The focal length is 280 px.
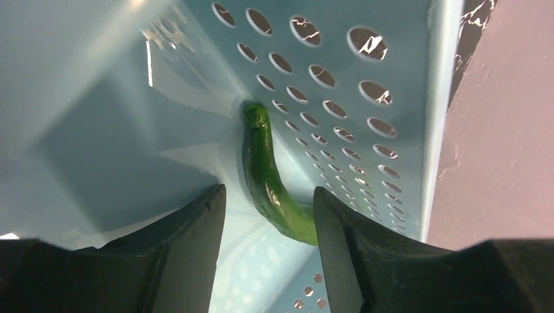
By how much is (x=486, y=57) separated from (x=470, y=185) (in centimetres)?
18.0

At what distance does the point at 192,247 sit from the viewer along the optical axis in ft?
0.294

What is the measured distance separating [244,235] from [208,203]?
0.077m

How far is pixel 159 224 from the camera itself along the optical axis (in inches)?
3.60

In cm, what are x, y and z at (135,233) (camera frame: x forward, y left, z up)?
(8.4, 4.1, -2.2)

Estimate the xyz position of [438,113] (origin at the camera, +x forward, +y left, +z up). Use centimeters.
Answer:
(6.2, -3.7, 1.0)

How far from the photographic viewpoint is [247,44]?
87 millimetres

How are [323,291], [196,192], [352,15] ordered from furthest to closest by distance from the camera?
1. [323,291]
2. [196,192]
3. [352,15]

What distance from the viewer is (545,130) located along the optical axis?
12.94 inches

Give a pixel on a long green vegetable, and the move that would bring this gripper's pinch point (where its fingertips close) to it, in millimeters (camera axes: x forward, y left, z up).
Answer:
(260,163), offset (-8, 3, 15)

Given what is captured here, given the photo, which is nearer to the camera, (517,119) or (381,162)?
(381,162)

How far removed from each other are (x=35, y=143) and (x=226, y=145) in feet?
0.236

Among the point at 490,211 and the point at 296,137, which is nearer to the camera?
the point at 296,137

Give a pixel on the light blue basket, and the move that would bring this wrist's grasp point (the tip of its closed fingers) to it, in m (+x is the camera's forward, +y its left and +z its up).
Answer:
[327, 45], offset (-0.086, -0.015, 0.043)

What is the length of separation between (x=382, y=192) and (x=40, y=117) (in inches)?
4.93

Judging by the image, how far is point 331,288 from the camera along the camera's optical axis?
0.105 metres

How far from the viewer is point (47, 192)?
0.303 feet

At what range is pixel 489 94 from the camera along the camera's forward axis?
0.355 metres

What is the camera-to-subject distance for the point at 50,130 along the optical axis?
0.280ft
